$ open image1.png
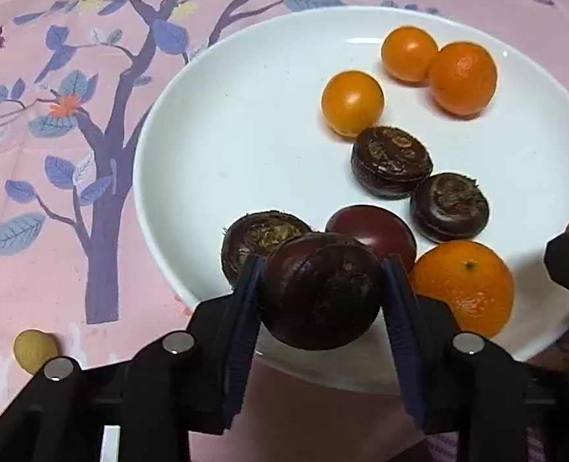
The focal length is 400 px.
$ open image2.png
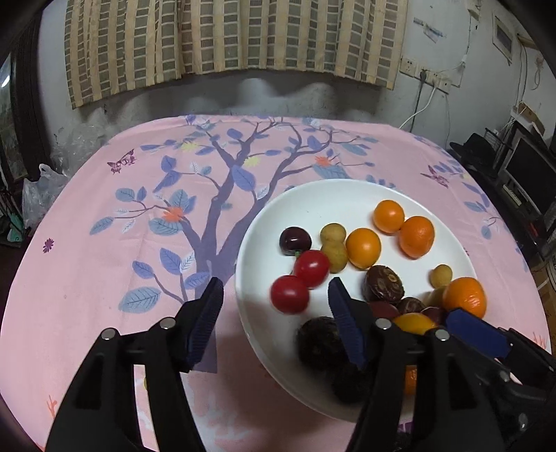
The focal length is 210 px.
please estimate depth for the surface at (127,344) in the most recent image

6.2 cm

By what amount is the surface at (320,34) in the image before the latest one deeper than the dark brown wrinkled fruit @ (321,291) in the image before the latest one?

15.3 cm

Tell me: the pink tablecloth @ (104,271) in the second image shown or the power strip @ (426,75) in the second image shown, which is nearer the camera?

The pink tablecloth

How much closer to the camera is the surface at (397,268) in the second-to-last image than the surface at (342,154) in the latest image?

22.4 cm

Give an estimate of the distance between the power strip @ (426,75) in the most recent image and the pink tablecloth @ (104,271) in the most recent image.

124.3 cm

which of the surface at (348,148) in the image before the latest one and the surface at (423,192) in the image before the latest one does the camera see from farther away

The surface at (348,148) in the image before the latest one

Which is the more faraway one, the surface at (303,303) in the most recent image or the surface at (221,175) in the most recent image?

The surface at (221,175) in the most recent image

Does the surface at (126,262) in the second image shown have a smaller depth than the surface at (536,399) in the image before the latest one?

No

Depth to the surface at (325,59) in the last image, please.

60.5 cm

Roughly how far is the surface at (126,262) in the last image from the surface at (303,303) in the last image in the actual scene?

18.3 cm

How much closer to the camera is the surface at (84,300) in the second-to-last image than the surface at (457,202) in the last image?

10.1 cm

